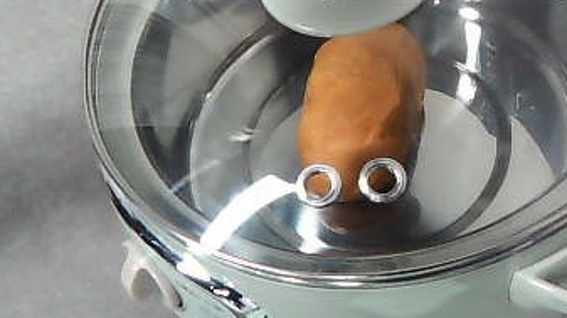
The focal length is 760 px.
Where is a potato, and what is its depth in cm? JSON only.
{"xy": [362, 115], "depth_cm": 33.7}
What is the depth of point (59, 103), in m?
0.526
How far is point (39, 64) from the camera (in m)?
0.547
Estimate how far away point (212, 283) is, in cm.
30.3
